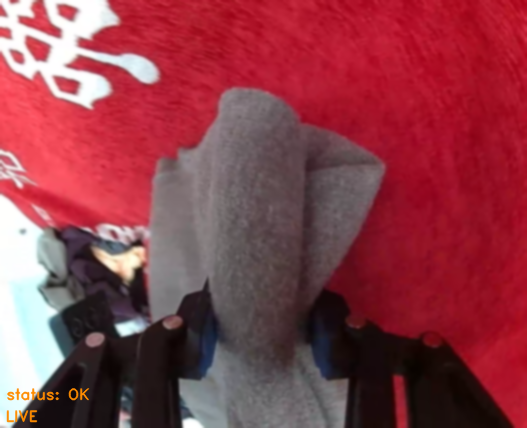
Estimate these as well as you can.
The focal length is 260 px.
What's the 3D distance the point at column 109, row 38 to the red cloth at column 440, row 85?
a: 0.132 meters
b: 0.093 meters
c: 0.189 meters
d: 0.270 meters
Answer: c: 0.189 meters
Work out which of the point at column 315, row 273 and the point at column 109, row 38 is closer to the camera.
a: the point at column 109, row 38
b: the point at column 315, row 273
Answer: b: the point at column 315, row 273
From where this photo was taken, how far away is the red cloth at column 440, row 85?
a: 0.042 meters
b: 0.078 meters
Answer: b: 0.078 meters
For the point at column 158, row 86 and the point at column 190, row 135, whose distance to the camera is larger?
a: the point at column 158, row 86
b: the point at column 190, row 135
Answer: b: the point at column 190, row 135
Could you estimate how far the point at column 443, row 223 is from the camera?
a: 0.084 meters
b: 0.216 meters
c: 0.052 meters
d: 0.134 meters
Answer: a: 0.084 meters
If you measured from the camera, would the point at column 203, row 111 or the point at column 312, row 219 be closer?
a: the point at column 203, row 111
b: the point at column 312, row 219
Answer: b: the point at column 312, row 219
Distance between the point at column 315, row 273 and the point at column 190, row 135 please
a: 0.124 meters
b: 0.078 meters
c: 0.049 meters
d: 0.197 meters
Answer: d: 0.197 meters
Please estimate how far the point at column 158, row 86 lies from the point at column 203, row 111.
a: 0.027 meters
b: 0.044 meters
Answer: b: 0.044 meters
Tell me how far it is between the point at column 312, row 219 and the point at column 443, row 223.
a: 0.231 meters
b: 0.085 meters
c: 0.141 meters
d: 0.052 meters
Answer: d: 0.052 meters
